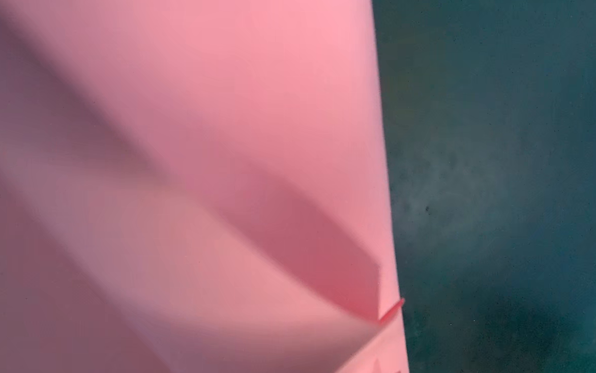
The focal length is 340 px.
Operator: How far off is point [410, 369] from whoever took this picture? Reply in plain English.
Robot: Point [410, 369] appears at a camera distance of 10.0 cm.
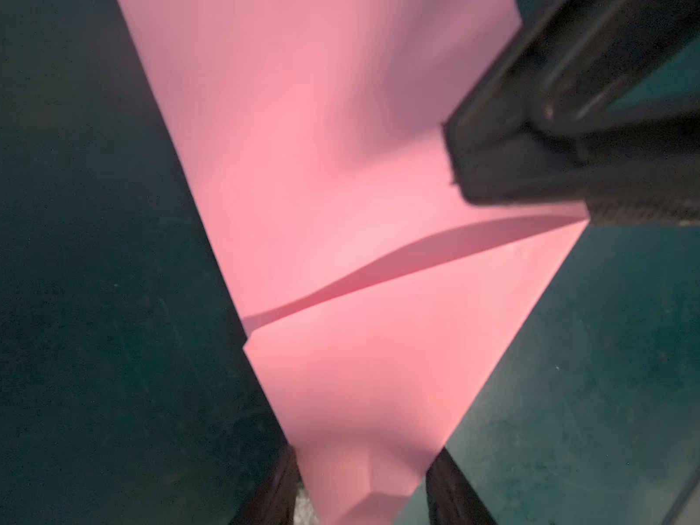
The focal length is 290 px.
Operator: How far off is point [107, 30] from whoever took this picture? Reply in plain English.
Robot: Point [107, 30] appears at a camera distance of 9.5 cm.
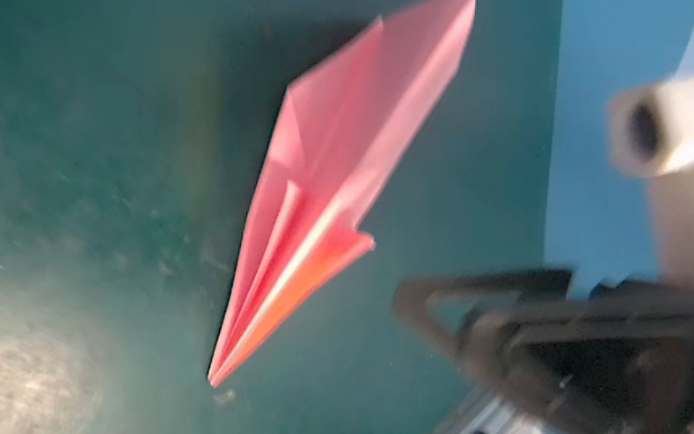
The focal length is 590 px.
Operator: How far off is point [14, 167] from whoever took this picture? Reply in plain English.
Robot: Point [14, 167] appears at a camera distance of 17.1 cm.
